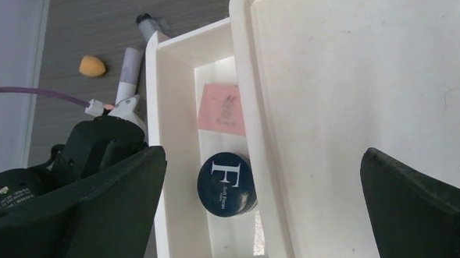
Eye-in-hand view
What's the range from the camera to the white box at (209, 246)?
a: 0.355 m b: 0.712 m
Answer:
a
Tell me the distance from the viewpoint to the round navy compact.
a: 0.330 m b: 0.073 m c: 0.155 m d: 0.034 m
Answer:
a
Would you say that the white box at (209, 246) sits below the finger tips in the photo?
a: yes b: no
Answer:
a
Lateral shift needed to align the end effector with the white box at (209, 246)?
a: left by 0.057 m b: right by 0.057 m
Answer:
a
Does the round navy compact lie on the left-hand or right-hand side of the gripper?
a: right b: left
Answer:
b
